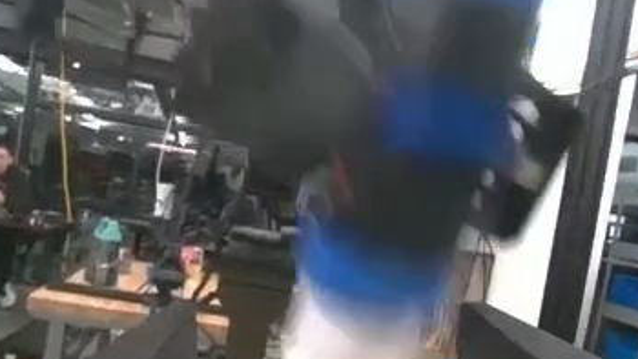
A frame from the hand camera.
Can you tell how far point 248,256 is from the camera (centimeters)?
About 53.2 centimeters
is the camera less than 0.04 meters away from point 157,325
No
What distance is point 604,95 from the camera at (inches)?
About 27.6 inches
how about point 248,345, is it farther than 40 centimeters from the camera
Yes
